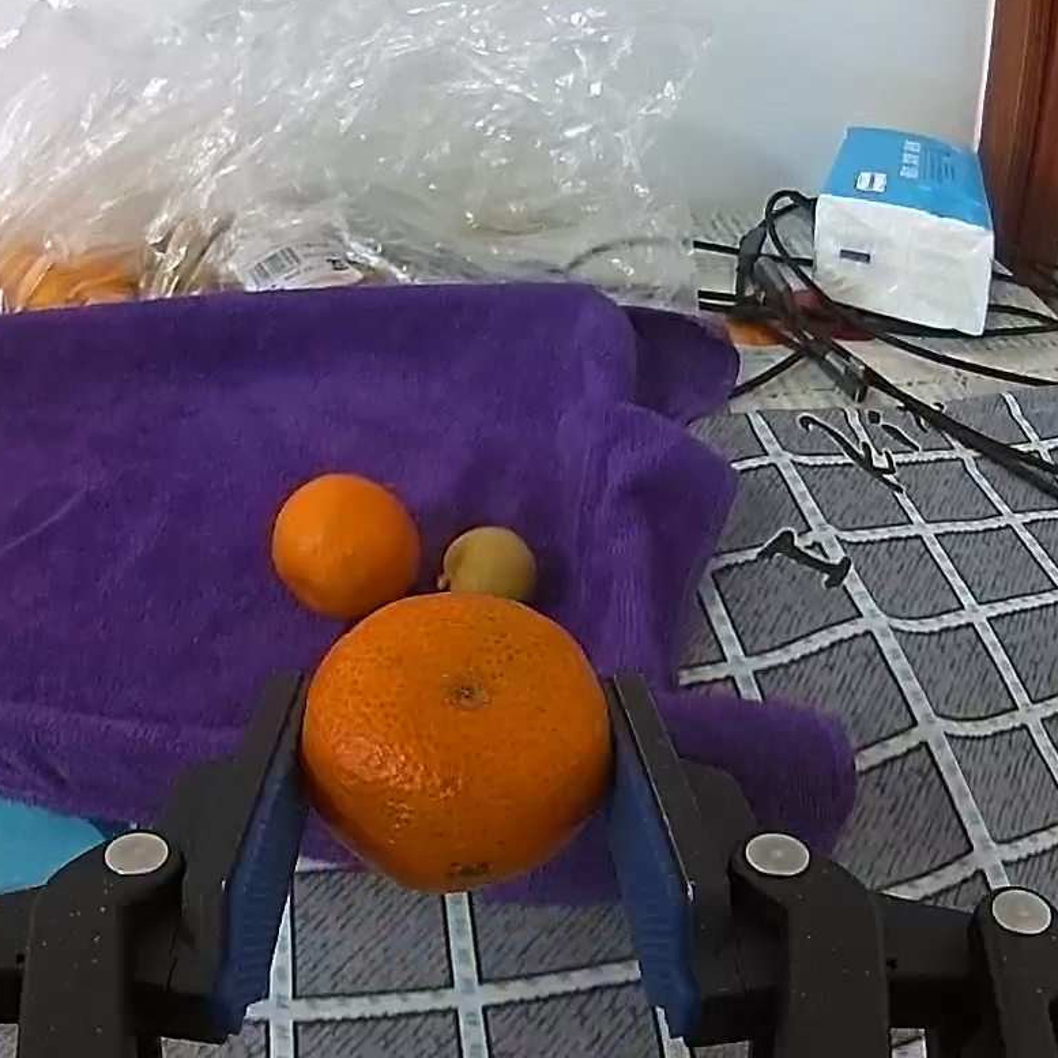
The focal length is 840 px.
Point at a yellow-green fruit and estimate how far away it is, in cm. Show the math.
Pixel: (489, 560)
Edges: (444, 554), (535, 569)
Apparent size = sqrt((535 - 444)^2 + (569 - 554)^2) = 92 px
Actual size: about 2.5 cm
Depth = focal length * actual size / apparent size = 840 * 2.5 / 92 = 22.8 cm
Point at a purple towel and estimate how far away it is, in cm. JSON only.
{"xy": [49, 497], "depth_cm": 29.4}
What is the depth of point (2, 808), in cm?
20.0
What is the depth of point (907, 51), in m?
0.42
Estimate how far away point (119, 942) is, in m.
0.06
